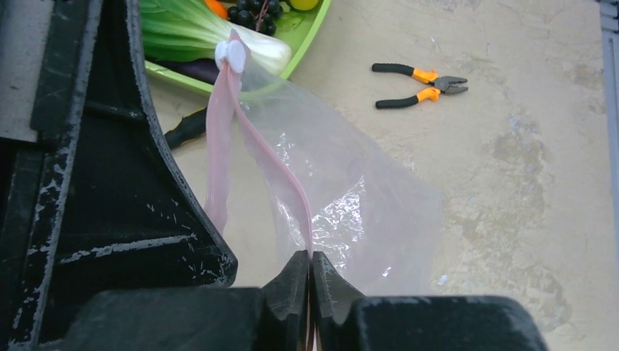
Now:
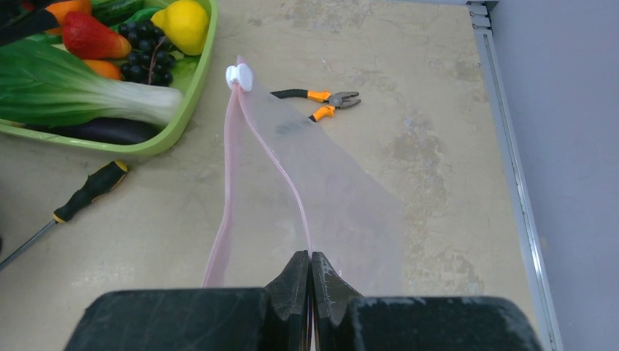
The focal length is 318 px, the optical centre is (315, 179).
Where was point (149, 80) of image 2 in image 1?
[256, 28]
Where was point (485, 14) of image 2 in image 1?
[614, 16]
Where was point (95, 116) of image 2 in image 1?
[201, 56]
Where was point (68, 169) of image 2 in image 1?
[161, 107]
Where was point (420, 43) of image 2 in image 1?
[539, 37]
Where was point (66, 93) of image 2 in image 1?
[182, 26]
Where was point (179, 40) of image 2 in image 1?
out of view
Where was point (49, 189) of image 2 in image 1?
hidden
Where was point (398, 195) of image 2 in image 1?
[492, 197]
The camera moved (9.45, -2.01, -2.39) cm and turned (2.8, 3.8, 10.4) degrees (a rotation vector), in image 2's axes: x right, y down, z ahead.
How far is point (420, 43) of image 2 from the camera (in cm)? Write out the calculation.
Same point in image 1: (539, 37)
Lens distortion: small
Corrected for the turn = (539, 37) rotated by (-2.8, -3.8, -10.4) degrees = (479, 27)
Shift in x = 479 - 420 = 59 px
Pixels from centre = 479 - 315 = 164 px
Depth = (focal length * move right - pixels from centre * move ahead) / shift = (318 * 9.45 - 164 * (-2.39)) / 59 = (3005.1 - (-391.96)) / 59 = 3397.06 / 59 = 57.6 cm
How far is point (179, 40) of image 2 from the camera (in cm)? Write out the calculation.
Same point in image 1: out of view, so can't triangulate
Depth ≈ 44.2 cm
